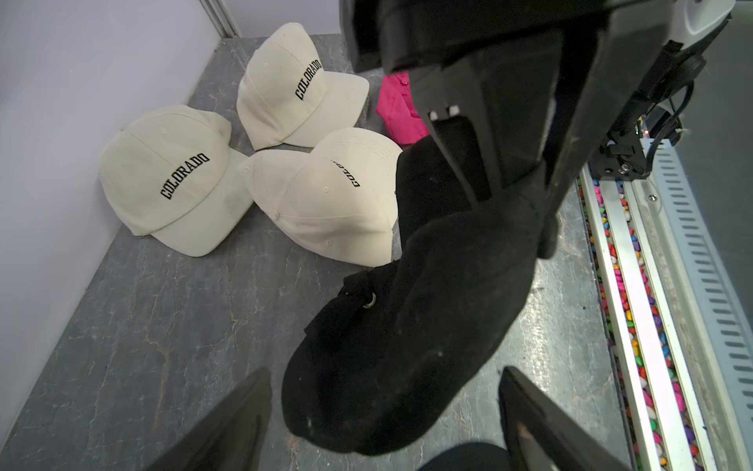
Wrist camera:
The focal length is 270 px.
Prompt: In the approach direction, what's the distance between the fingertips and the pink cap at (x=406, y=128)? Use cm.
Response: Approximately 37 cm

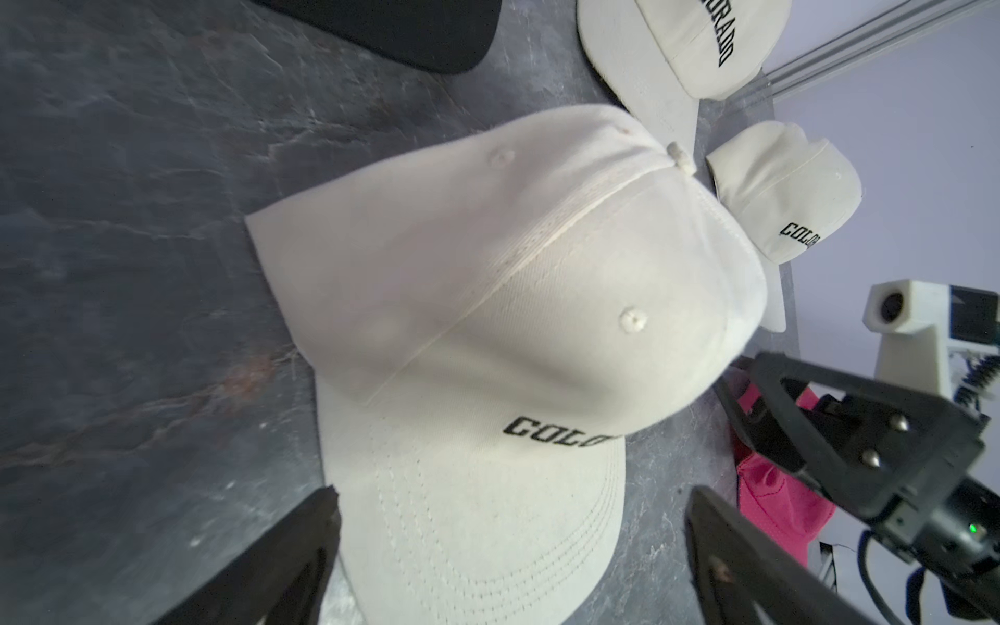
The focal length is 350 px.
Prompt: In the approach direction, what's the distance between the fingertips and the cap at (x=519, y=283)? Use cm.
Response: Approximately 3 cm

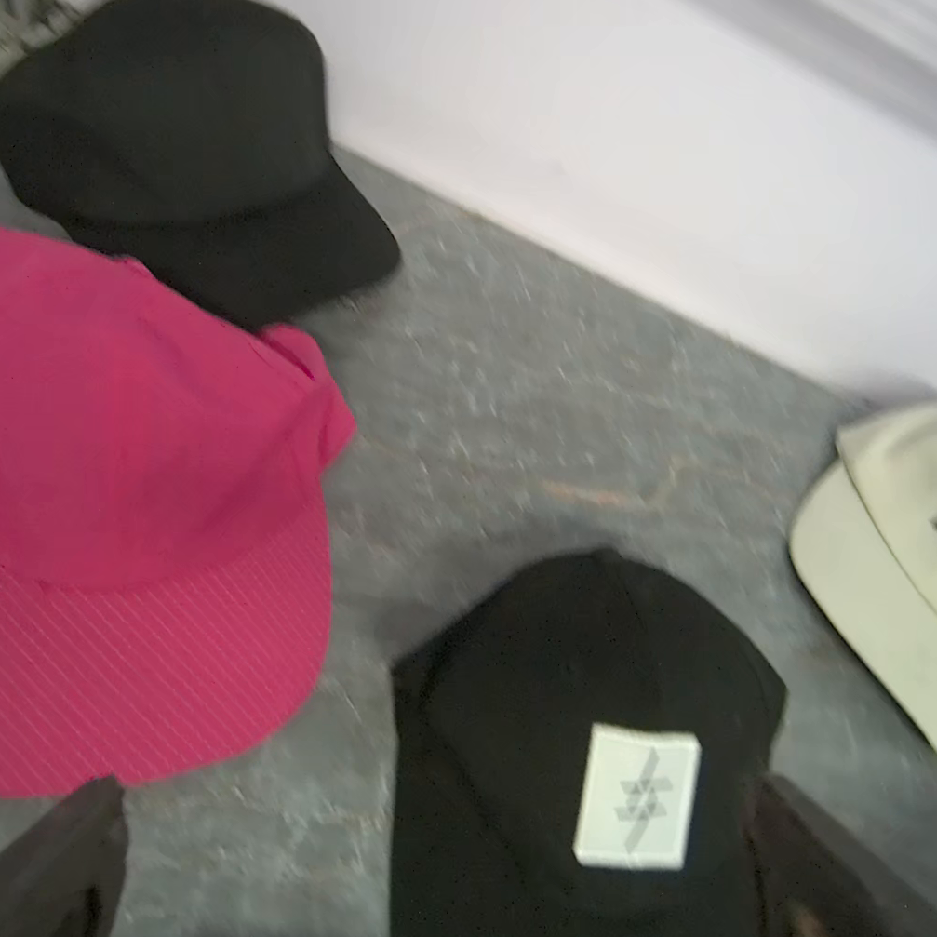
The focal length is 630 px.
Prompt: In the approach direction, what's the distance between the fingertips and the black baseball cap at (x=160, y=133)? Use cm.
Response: Approximately 32 cm

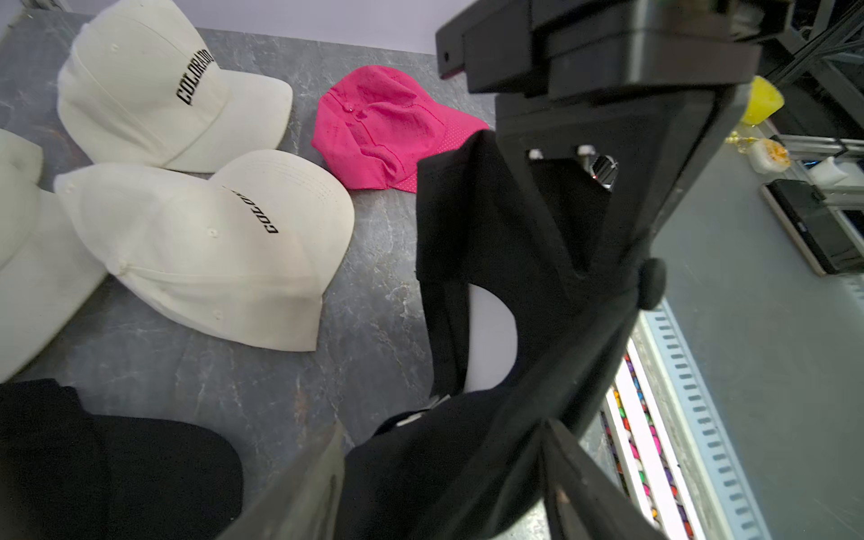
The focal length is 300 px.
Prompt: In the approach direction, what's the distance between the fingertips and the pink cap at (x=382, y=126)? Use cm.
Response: Approximately 38 cm

